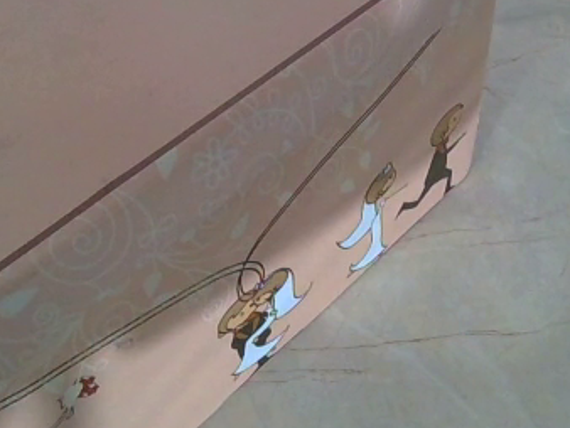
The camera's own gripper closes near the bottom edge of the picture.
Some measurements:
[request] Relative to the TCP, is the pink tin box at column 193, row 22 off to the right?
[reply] no
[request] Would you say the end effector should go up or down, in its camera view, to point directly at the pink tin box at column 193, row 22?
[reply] up
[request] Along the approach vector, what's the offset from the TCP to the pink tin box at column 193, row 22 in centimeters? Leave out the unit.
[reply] 5.4
